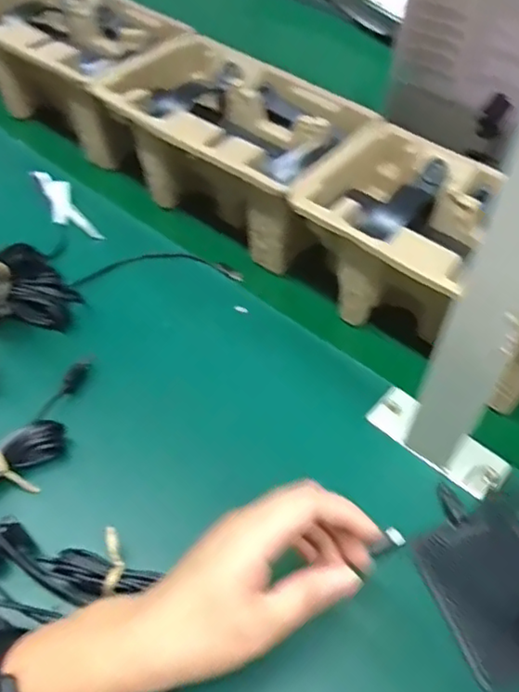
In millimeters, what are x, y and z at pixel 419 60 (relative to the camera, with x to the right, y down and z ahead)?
(159, -284, 604)

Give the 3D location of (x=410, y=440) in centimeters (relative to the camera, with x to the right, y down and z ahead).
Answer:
(10.8, 6.7, 43.8)

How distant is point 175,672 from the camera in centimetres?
29.3

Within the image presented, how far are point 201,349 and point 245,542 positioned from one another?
9.30 inches

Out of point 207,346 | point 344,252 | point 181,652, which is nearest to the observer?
point 181,652

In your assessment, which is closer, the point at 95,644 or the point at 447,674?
the point at 95,644

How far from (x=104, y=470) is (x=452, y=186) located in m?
0.351

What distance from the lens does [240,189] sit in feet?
1.708

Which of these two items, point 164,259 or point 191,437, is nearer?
point 191,437

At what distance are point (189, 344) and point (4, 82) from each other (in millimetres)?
389

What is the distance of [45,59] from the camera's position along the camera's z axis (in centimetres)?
60.5

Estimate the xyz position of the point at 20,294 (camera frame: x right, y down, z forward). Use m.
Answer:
(-0.189, -0.041, 0.508)

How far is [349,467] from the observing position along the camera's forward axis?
1.772 feet

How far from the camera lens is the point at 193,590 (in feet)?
0.984

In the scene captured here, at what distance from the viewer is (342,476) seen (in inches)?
21.29

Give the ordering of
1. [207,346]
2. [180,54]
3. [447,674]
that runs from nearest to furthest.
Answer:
1. [447,674]
2. [207,346]
3. [180,54]

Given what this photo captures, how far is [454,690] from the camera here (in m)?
0.404

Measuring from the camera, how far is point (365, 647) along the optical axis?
42.0cm

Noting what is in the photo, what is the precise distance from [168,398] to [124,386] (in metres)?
0.035

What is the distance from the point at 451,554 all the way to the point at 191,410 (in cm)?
22.4

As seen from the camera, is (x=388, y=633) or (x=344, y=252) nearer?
(x=388, y=633)

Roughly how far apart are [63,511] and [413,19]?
52.8cm

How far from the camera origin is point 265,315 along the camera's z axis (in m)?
0.536
